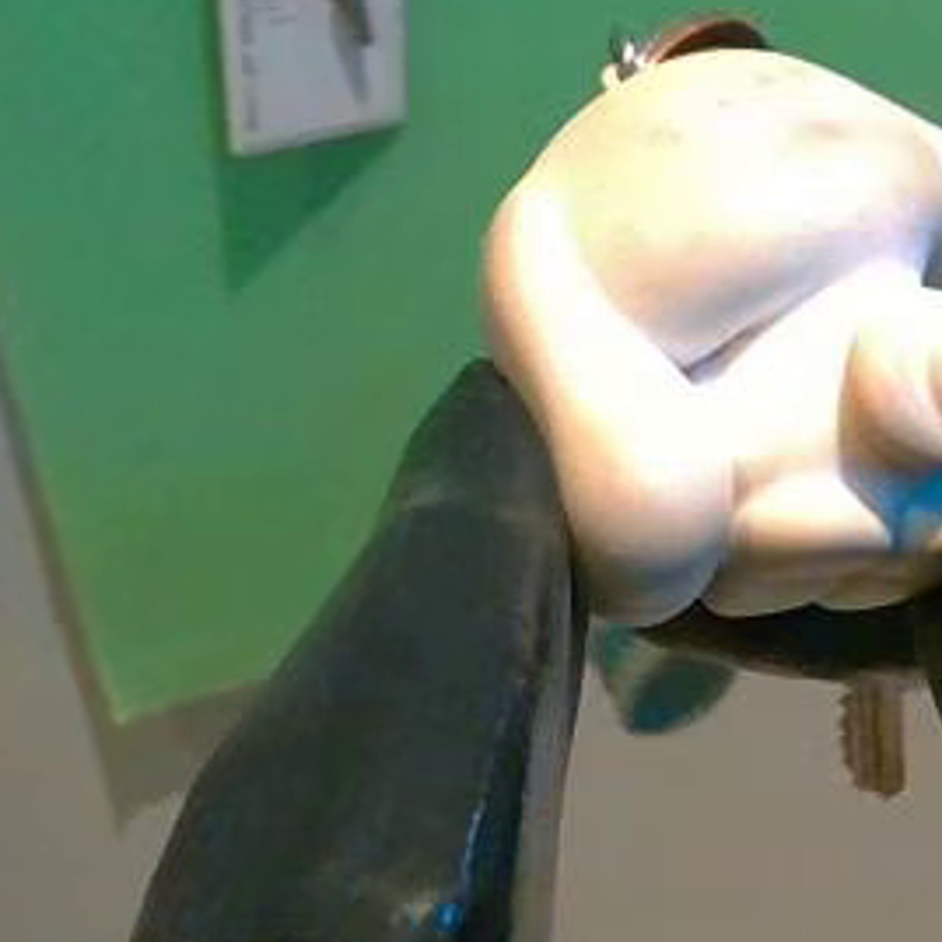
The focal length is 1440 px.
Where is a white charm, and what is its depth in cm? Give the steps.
Position in the image: (740, 327)
Endpoints: (651, 625), (848, 78)
Span in pixels = √((848 − 651)² + (625 − 78)²) = 581 px
True span ≈ 4.0 cm
Depth = focal length × true span / span in pixels = 1440 × 4.0 / 581 = 9.9 cm
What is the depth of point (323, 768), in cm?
6.3
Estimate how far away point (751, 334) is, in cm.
9.3
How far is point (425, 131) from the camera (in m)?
0.417
